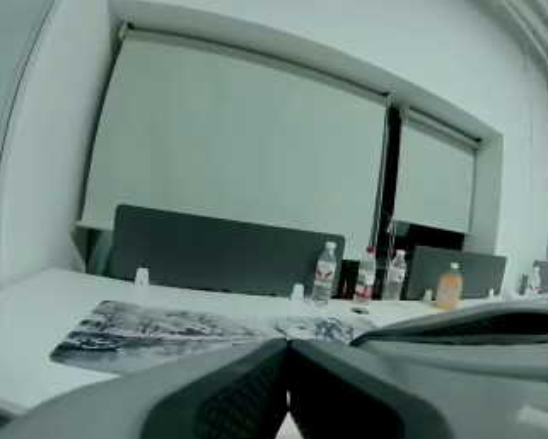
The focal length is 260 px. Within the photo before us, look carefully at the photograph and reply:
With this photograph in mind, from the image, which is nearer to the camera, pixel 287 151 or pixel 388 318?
pixel 388 318

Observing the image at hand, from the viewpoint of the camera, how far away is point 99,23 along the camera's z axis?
73.5cm

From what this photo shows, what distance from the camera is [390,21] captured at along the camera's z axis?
1.038 m

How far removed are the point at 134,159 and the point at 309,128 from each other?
2.462 feet

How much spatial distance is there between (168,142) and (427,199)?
1.405 meters

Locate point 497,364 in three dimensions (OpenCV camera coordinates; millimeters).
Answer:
(76, 51, 64)

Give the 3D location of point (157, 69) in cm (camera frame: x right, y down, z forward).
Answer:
(-48.5, -61.8, 92.8)

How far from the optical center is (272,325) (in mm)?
677

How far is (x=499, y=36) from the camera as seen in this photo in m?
1.344

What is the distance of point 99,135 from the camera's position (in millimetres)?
888

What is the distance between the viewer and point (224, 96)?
3.298ft

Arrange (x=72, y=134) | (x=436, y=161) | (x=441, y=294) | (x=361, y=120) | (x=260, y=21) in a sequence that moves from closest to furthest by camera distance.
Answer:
(x=72, y=134) < (x=260, y=21) < (x=441, y=294) < (x=361, y=120) < (x=436, y=161)

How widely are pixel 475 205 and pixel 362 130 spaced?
3.397 ft

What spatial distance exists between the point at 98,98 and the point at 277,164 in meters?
0.828

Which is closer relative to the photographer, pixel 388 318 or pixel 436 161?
pixel 388 318

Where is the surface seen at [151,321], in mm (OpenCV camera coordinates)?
(-297, 248, 571)

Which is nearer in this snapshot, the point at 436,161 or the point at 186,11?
the point at 186,11

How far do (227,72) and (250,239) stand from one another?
0.718m

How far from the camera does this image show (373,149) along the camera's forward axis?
119.9cm

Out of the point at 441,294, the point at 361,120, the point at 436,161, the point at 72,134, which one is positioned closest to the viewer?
the point at 72,134

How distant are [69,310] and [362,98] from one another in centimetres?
141.4

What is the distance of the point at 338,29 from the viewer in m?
0.964

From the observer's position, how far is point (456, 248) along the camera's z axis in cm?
150.1
